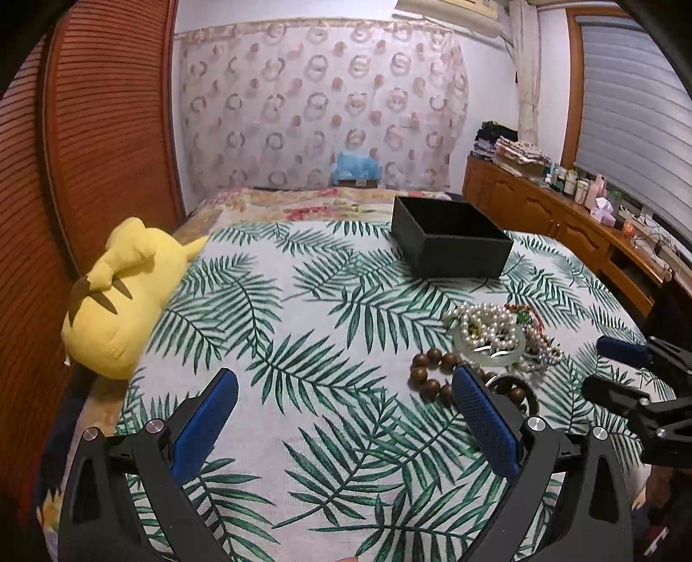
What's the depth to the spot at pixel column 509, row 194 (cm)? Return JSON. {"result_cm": 150.5}
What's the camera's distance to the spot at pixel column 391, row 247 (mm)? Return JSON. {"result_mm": 359}
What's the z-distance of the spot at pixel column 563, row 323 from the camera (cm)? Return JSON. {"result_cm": 25.0}
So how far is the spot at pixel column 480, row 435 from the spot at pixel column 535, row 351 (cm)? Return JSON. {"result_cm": 19.1}
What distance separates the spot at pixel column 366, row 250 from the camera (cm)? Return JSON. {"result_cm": 34.9}
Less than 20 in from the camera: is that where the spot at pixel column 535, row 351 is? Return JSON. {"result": true}
